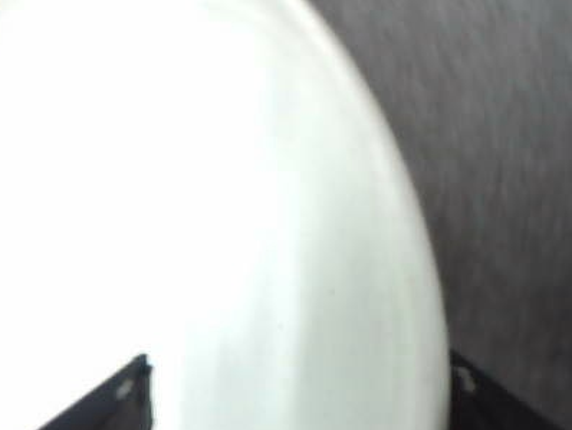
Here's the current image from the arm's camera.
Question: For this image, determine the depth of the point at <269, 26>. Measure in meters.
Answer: 0.154 meters

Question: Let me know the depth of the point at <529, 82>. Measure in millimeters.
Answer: 135 millimeters

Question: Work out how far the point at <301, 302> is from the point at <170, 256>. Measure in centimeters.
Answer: 5.6 centimeters

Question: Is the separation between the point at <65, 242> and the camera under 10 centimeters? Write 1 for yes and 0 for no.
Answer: 0

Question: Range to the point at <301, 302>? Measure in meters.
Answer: 0.163 meters

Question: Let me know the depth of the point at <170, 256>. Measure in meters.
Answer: 0.203 meters

